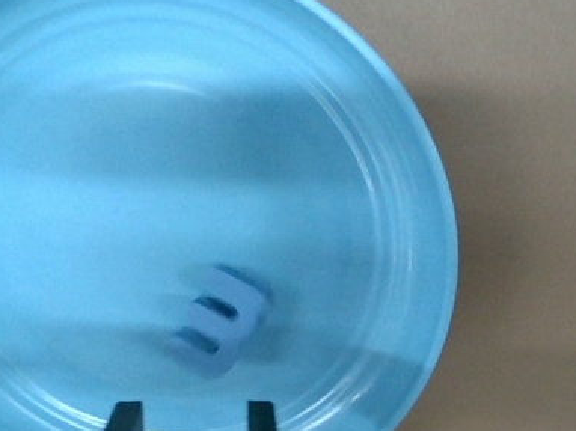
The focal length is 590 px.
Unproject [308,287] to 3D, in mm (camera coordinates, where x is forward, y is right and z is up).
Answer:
(199, 6, -24)

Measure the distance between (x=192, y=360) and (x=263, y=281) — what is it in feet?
0.127

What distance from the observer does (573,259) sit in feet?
0.672

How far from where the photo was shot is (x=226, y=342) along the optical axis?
0.670 ft

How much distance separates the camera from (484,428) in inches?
8.88

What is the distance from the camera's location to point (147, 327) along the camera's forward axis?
0.205 metres

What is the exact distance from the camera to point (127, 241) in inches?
7.76

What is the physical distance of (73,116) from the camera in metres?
0.185

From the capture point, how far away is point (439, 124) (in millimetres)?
191

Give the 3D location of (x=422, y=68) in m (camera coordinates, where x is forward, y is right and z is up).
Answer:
(0.186, 0.041, 0.046)

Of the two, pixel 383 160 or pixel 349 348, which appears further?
pixel 349 348

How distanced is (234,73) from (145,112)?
0.103ft

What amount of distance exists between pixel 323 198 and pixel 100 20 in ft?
0.291

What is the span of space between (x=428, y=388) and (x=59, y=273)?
0.141m

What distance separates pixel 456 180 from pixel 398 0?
6.0 centimetres

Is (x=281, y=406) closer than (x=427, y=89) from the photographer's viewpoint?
No

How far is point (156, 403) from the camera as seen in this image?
0.213 m

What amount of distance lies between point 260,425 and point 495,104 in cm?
12.1

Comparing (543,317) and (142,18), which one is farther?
(543,317)

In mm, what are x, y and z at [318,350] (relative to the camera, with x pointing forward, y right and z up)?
(204, 10, -47)

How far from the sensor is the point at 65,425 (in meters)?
0.213
